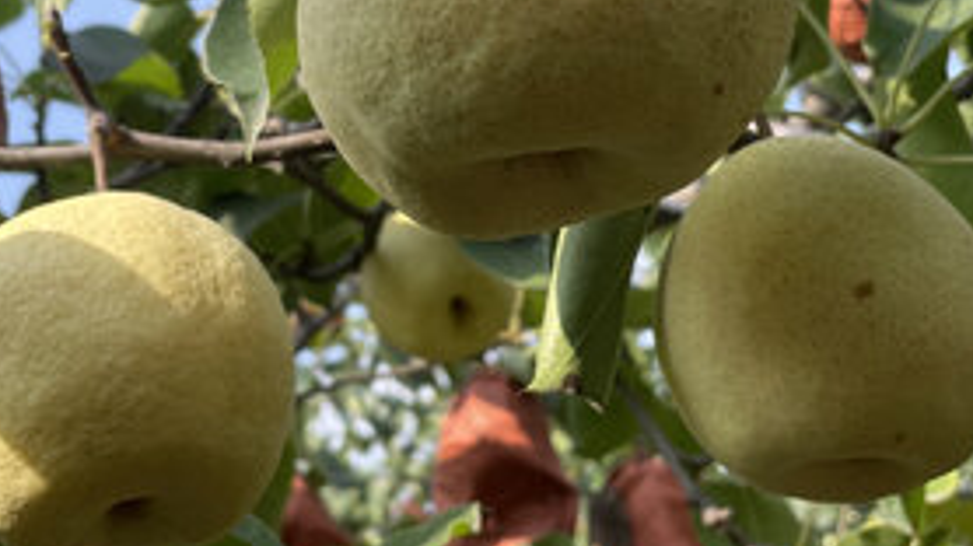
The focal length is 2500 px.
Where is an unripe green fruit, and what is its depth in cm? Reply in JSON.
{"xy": [827, 323], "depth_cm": 55.3}
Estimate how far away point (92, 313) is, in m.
0.56
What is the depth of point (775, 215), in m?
0.57
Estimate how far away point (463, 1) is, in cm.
45.7
